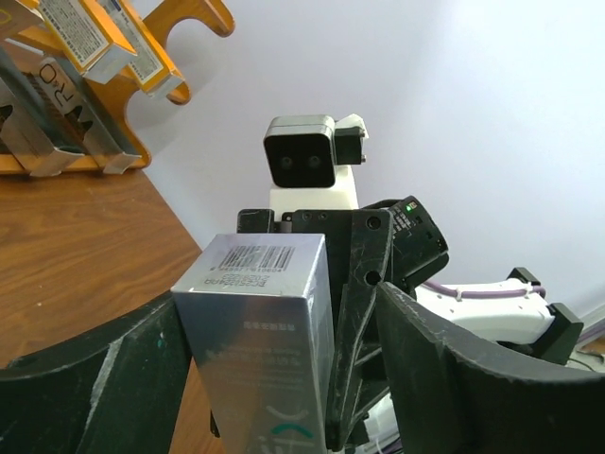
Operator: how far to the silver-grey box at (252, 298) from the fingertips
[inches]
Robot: 1.7 inches
